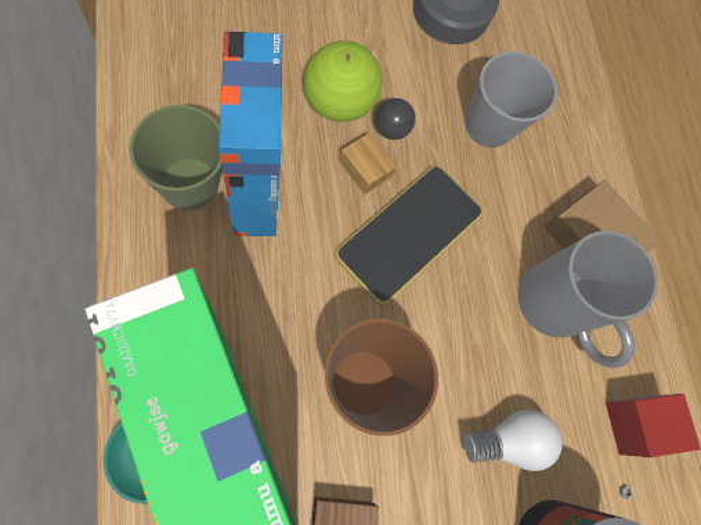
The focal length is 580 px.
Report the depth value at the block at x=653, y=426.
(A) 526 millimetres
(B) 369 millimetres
(A)
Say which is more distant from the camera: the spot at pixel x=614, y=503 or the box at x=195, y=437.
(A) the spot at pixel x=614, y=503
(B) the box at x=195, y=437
(A)
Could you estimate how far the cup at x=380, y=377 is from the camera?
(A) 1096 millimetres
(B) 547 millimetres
(B)
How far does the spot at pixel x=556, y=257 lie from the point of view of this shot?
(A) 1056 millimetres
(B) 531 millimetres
(B)
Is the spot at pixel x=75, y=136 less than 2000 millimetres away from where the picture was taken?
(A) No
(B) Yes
(B)
